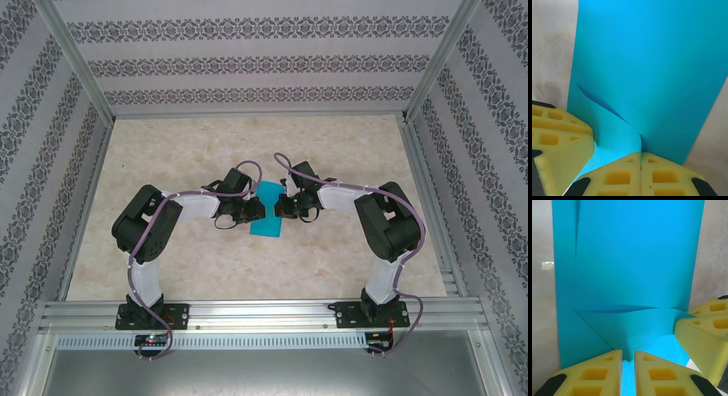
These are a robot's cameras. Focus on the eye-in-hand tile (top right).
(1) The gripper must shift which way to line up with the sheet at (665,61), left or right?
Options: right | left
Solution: right
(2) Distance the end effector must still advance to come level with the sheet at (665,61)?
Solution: 1.2 cm
